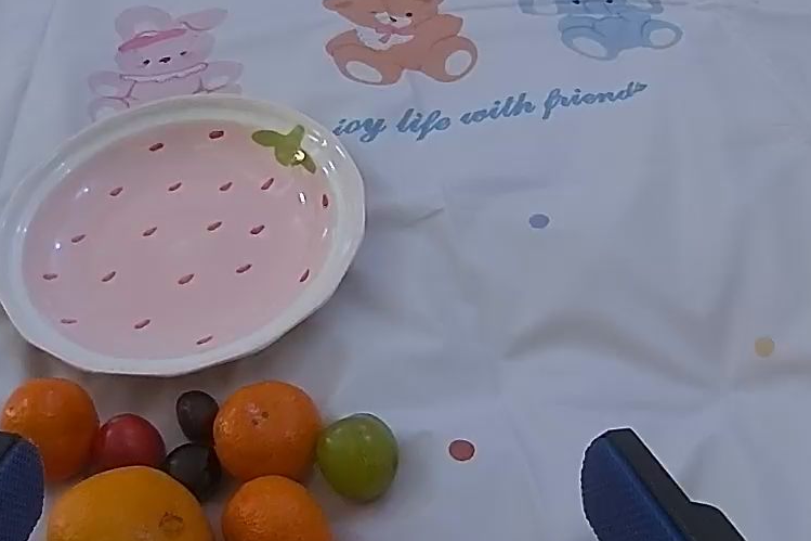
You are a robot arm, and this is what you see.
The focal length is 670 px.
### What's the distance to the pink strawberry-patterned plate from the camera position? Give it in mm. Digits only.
365

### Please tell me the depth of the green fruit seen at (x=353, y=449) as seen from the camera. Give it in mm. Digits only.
239

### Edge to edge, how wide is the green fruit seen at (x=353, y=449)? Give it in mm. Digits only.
30

